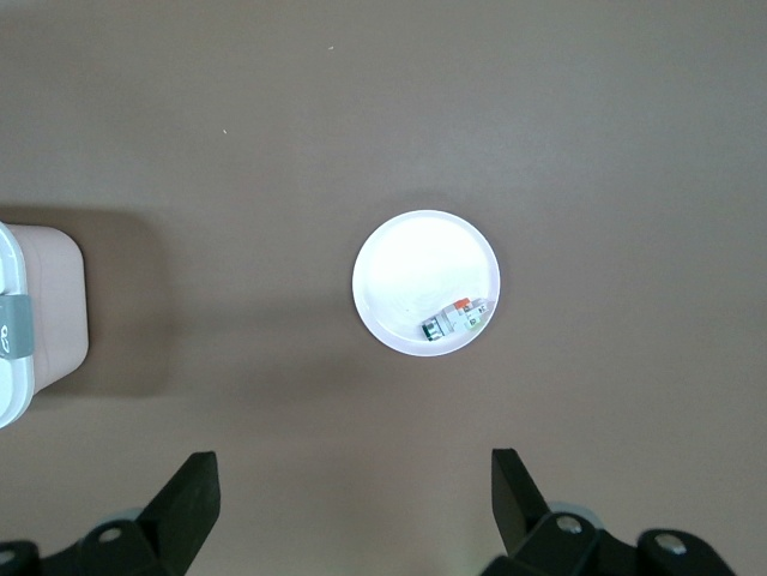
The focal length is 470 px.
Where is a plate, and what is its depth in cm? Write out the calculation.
Position in the image: (427, 261)
Edge pixels: (352, 283), (499, 283)
Apparent size = 499 - 352 = 147 px
Real size ~ 17.9 cm
Depth = focal length * real size / apparent size = 470 * 17.9 / 147 = 57.2 cm
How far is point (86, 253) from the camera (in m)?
0.605
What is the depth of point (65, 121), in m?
0.583
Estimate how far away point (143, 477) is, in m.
0.643
